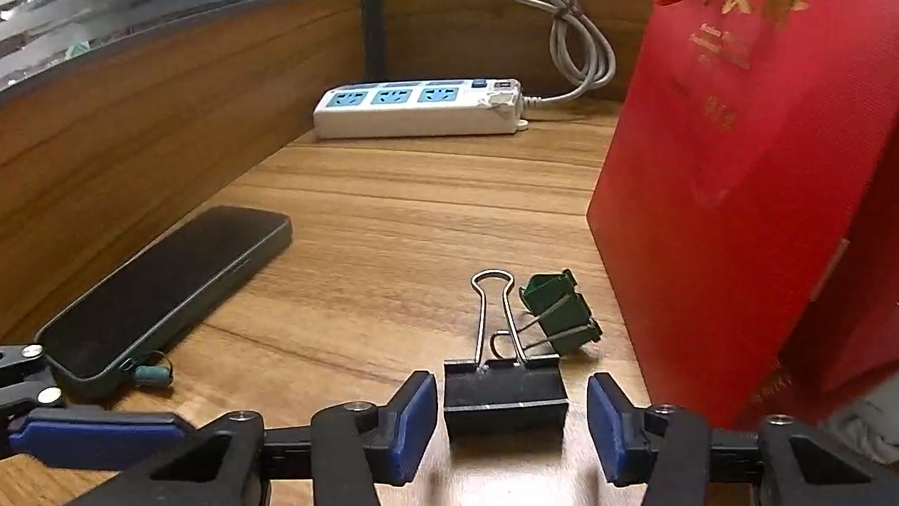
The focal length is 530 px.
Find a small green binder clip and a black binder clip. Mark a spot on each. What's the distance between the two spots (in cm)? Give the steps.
Small green binder clip: pixel (562, 316), depth ≈ 22.0 cm
Black binder clip: pixel (503, 398), depth ≈ 18.1 cm
Gap in the image plane ≈ 3.4 cm
Depth gap = 22.0 − 18.1 = 3.9 cm
Total distance = √(gap in the image plane² + depth gap²) = √(3.4² + 3.9²) = 5.2 cm
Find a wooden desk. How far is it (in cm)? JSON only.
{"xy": [398, 234], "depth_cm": 31.7}
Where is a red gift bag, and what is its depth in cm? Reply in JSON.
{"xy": [811, 120], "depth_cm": 12.0}
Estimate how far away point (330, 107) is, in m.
0.465
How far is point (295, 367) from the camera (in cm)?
21.9
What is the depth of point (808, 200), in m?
0.119
